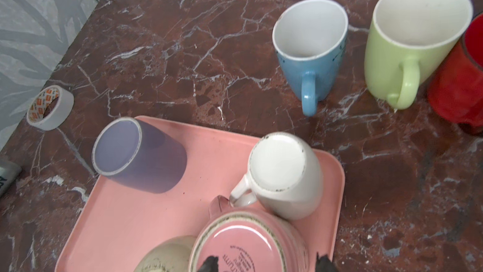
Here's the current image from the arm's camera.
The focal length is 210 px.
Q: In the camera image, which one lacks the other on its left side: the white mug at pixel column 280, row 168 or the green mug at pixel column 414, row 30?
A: the white mug
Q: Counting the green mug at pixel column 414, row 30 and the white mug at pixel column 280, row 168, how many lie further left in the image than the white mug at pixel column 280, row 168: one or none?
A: none
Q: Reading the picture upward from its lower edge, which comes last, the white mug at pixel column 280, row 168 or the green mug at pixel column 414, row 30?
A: the green mug
